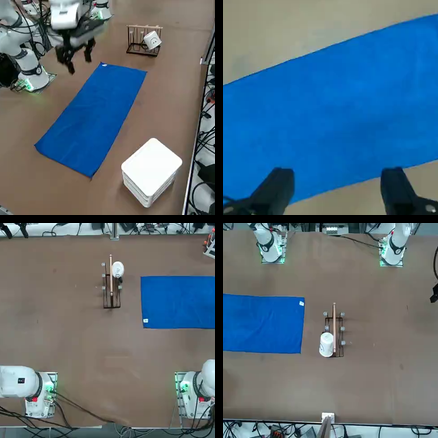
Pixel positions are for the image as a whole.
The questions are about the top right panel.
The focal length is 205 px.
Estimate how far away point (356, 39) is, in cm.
45.8
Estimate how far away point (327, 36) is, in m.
0.458
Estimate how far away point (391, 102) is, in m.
0.486
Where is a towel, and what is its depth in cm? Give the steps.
Position in the image: (329, 105)
Edges: (299, 57), (336, 188)
Span in the image = sqrt((336 - 299)^2 + (188 - 57)^2) = 136 px
Physical span ≈ 33.8 cm
Depth = focal length * physical span / span in the image = 205 * 33.8 / 136 = 50.9 cm
